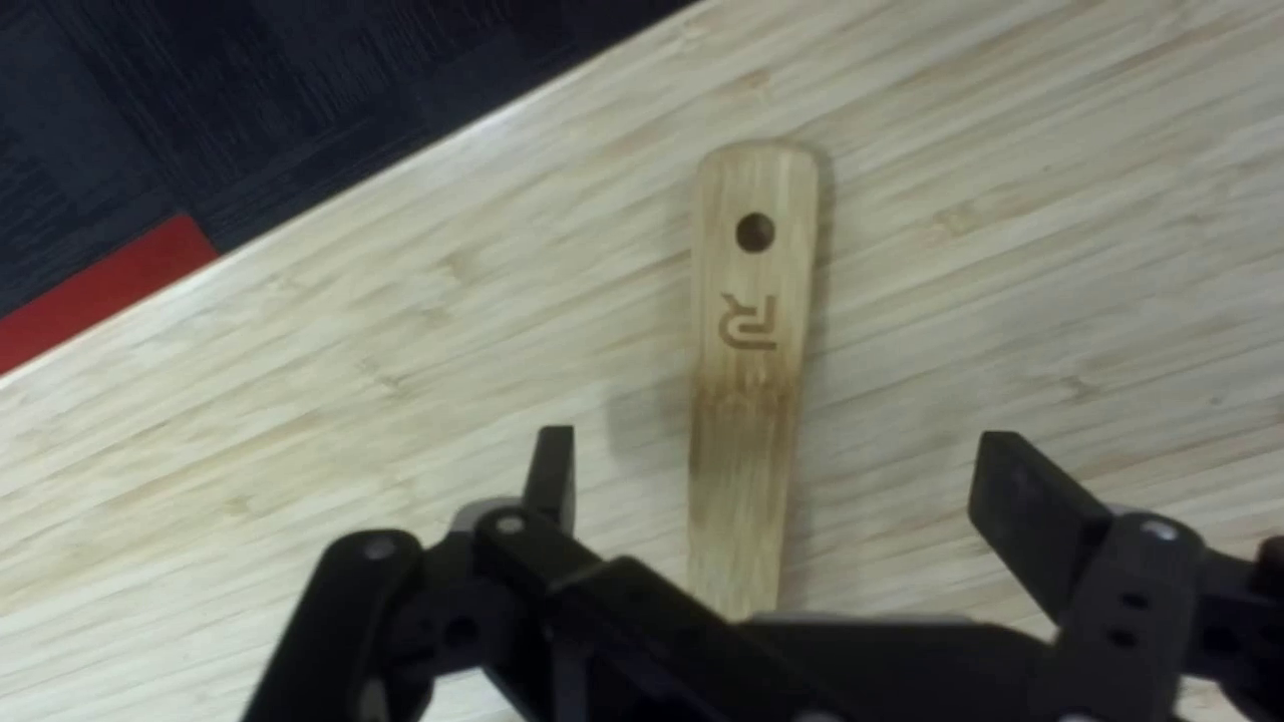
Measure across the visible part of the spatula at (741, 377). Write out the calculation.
Actual size ≈ 2.3 cm
Edges: (692, 373), (800, 383)
Apparent size = sqrt((800 - 692)^2 + (383 - 373)^2) = 108 px
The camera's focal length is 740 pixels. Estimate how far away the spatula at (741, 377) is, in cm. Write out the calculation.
Distance = focal length * actual size / apparent size = 740 * 2.3 / 108 = 15.8 cm
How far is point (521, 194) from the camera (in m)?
0.160
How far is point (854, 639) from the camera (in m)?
0.092
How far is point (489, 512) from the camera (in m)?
0.117
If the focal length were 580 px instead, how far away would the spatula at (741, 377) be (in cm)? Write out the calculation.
Distance = focal length * actual size / apparent size = 580 * 2.3 / 108 = 12.4 cm
